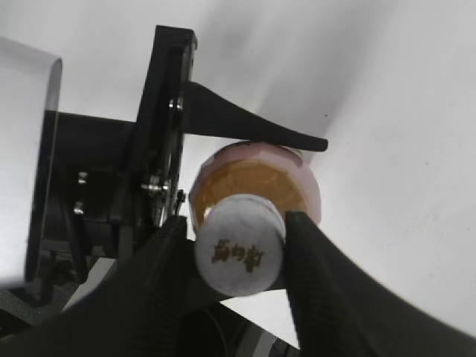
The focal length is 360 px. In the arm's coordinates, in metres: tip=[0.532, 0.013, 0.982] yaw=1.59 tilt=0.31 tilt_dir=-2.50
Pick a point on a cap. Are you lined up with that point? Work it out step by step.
Cap: pixel (239, 253)
Going straight down, the gripper lands at: (236, 241)
Gap right in the image ≈ 0.002 m
Gap up in the image ≈ 0.000 m
Image right, in the arm's axes = (cos(yaw), sin(yaw)) = (cos(1.59), sin(1.59)) = (-0.019, 1.000)
Image up, in the arm's axes = (-sin(yaw), cos(yaw)) = (-1.000, -0.019)
Move = gap right × image right + gap up × image up = 0.002 × (-0.019, 1.000) + 0.000 × (-1.000, -0.019) = (0.000, 0.002) m
Goal = tip + move = (0.532, 0.013) + (0.000, 0.002) = (0.532, 0.015) m
Length of the move = √(0.000² + 0.002²) = 0.002 m
Lined up (within 0.02 m)? 0.002 < 0.02, so yes
